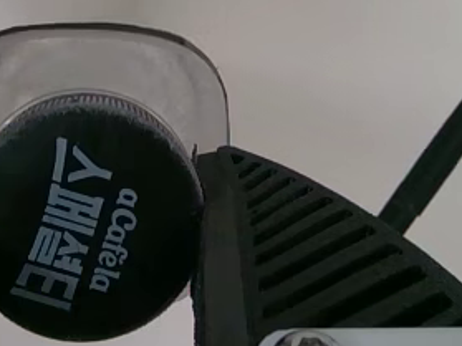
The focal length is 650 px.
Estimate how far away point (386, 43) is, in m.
0.36
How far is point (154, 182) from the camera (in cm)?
9.9
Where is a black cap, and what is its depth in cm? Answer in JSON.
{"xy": [80, 201], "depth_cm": 10.0}
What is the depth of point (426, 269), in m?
0.08
